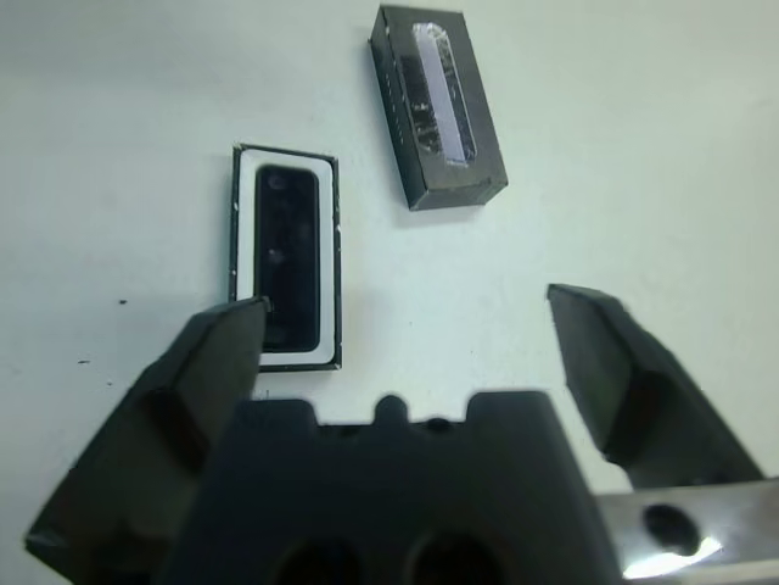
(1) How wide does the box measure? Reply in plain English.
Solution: From the image, the width of the box is estimated at 4.7 cm.
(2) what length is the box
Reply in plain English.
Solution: The estimated length of the box is 10.5 cm.
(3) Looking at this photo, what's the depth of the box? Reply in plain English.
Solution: The distance between the lens and the box is 16.2 cm.
